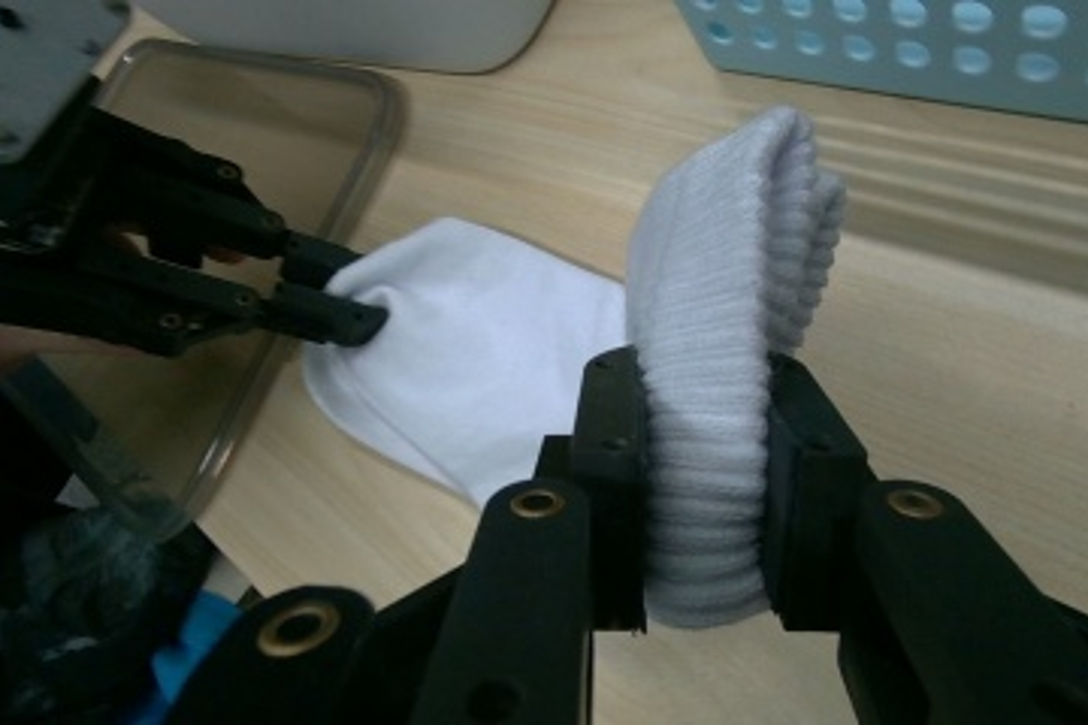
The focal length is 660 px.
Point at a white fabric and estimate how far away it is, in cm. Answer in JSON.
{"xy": [448, 394], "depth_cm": 22.9}
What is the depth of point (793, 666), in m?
0.163
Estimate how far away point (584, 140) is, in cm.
24.7
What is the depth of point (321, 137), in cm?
32.4
